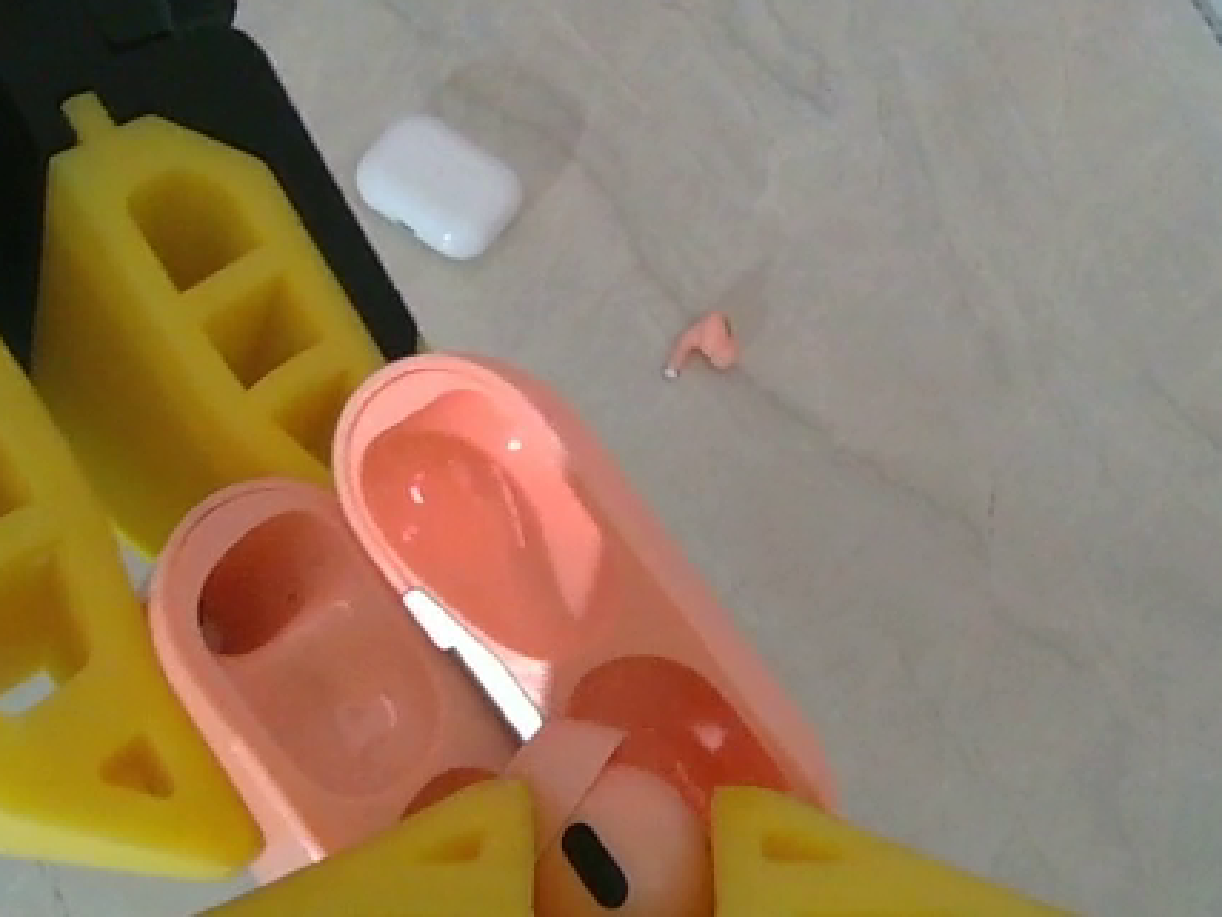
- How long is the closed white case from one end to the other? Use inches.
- 2.3 inches
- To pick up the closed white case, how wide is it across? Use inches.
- 1.6 inches
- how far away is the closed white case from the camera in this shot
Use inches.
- 16.6 inches
